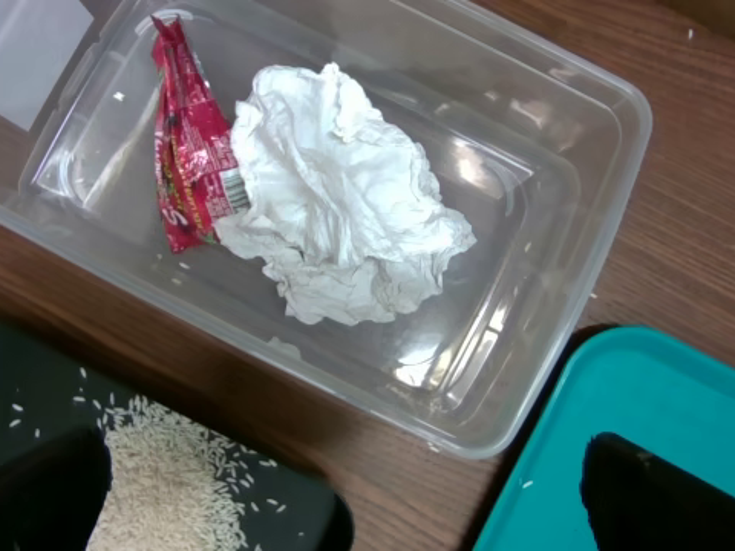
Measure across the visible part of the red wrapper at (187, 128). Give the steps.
True span ~ 4.2 cm
Edge pixels: (156, 136), (225, 120)
Apparent span = sqrt((225 - 156)**2 + (136 - 120)**2) = 71 px
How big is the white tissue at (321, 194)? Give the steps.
True span ~ 16.3 cm
Edge pixels: (237, 102), (420, 302)
Apparent span = sqrt((420 - 237)**2 + (302 - 102)**2) = 271 px
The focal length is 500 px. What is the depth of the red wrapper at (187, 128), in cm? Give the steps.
Depth = focal length * true span / apparent span = 500 * 4.2 / 71 = 29.6 cm
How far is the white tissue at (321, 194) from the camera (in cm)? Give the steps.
Depth = focal length * true span / apparent span = 500 * 16.3 / 271 = 30.1 cm
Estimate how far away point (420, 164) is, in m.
0.305
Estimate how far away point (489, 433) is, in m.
0.215
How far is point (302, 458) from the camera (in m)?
0.310
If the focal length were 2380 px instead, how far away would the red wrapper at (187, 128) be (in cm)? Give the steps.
Depth = focal length * true span / apparent span = 2380 * 4.2 / 71 = 140.8 cm
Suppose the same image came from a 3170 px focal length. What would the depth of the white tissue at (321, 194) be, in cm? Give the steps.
Depth = focal length * true span / apparent span = 3170 * 16.3 / 271 = 190.7 cm
